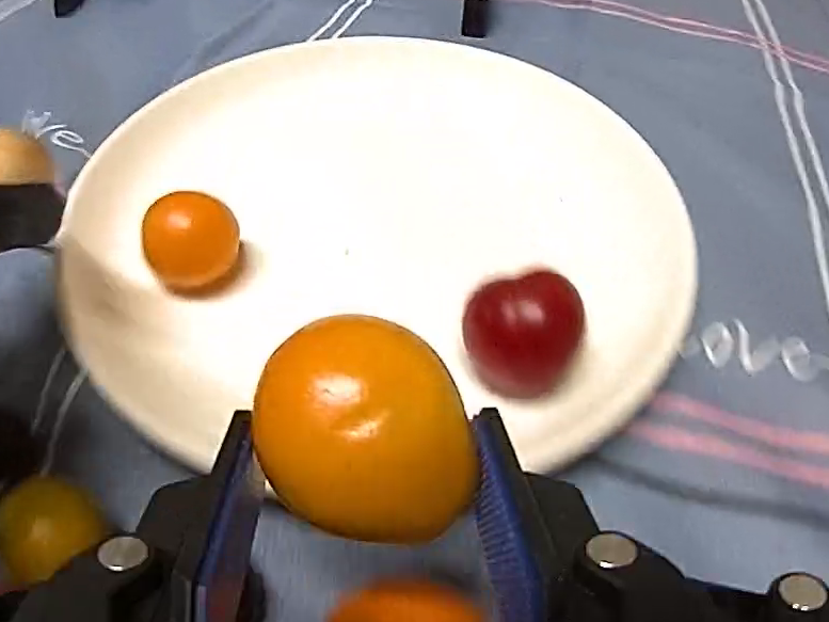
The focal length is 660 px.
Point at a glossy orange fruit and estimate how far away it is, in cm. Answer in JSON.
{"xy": [364, 428], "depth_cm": 10.2}
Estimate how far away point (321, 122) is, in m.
0.33
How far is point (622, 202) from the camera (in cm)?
26.9
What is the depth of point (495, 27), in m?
0.43
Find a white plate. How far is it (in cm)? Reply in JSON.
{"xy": [379, 122], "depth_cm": 32.9}
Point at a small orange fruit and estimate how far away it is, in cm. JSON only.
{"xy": [191, 240], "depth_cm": 23.7}
